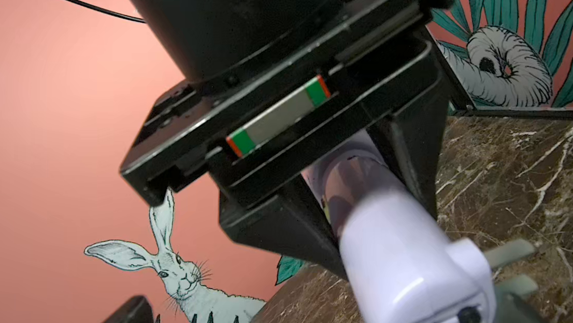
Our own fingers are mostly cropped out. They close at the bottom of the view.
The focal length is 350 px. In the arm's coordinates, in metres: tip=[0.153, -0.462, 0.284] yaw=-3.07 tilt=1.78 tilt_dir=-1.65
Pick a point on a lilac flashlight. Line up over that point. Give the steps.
Lilac flashlight: pixel (401, 276)
Where the gripper would land: (320, 312)
Error right in the image ≈ 0.024 m
Error up in the image ≈ 0.001 m
Image right, in the arm's axes = (cos(yaw), sin(yaw)) = (cos(-3.07), sin(-3.07)) = (-0.997, -0.072)
Image up, in the arm's axes = (-sin(yaw), cos(yaw)) = (0.072, -0.997)
Move = error right × image right + error up × image up = 0.024 × (-0.997, -0.072) + 0.001 × (0.072, -0.997) = (-0.024, -0.003) m
Target = tip + move = (0.153, -0.462) + (-0.024, -0.003) = (0.129, -0.465) m
Length of the move = √((-0.024)² + (-0.003)²) = 0.024 m
Lined up already (within 0.02 m)? 0.024 ≥ 0.02, so no
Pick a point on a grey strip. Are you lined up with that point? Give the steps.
Grey strip: pixel (277, 118)
Where the gripper would land: (320, 312)
Error right in the image ≈ 0.021 m (measured parallel to the ground, though from here the point appears left of the landing spot)
Error up in the image ≈ 0.008 m
Image right, in the arm's axes = (cos(yaw), sin(yaw)) = (cos(-3.07), sin(-3.07)) = (-0.997, -0.072)
Image up, in the arm's axes = (-sin(yaw), cos(yaw)) = (0.072, -0.997)
Move = error right × image right + error up × image up = 0.021 × (-0.997, -0.072) + 0.008 × (0.072, -0.997) = (-0.020, -0.009) m
Target = tip + move = (0.153, -0.462) + (-0.020, -0.009) = (0.133, -0.471) m
Length of the move = √((-0.020)² + (-0.009)²) = 0.022 m
Lined up (within 0.02 m)? 0.022 ≥ 0.02, so no
